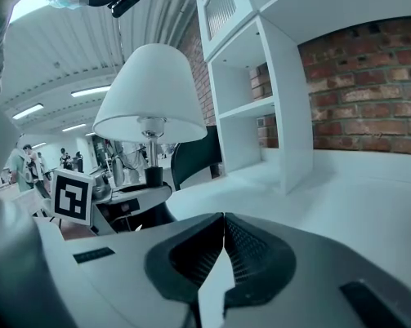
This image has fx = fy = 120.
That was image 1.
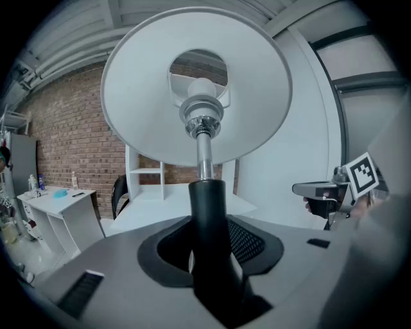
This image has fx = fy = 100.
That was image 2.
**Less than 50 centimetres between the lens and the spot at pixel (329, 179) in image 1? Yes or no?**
Yes

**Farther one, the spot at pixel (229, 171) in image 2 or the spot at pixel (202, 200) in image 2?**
The spot at pixel (229, 171) in image 2

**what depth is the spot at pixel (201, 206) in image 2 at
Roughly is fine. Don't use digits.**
Nine centimetres

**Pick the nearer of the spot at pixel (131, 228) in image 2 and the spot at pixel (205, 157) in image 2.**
The spot at pixel (205, 157) in image 2

